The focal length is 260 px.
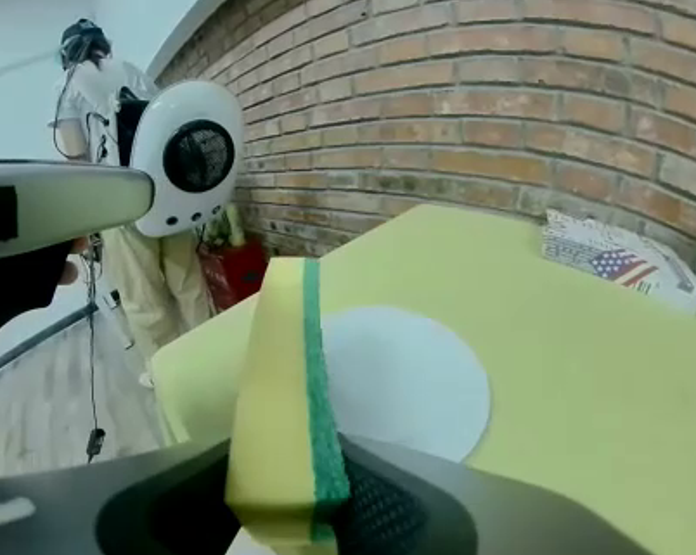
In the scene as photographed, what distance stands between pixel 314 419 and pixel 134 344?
1.795 m

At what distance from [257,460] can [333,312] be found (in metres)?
0.190

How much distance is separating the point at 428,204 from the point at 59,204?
0.612m

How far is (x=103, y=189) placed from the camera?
0.241ft

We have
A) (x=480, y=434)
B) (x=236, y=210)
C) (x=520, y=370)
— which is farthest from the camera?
(x=236, y=210)

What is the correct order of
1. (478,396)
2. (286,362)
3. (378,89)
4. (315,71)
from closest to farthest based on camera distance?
(286,362) → (478,396) → (378,89) → (315,71)

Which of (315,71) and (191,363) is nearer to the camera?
(191,363)

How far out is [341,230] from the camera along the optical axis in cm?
79.0

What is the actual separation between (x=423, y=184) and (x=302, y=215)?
16.76 inches

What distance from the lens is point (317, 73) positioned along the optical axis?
1.974 feet

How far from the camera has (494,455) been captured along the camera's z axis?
0.129m

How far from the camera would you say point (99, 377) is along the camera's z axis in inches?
39.49

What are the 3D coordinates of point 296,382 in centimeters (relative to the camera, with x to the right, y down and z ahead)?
(-1.9, 4.0, 9.3)

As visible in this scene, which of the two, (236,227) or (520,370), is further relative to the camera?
(236,227)

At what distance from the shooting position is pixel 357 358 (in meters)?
0.192

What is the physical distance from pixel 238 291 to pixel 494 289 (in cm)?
100.6

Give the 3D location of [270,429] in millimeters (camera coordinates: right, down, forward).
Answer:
(-24, 51, 75)

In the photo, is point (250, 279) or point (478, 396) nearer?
point (478, 396)

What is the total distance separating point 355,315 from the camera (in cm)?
23.2

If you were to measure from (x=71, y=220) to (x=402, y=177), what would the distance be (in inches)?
24.67

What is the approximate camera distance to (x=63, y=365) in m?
1.058

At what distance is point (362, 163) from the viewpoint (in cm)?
65.5

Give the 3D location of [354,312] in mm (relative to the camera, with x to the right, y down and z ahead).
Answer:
(6, 31, 236)
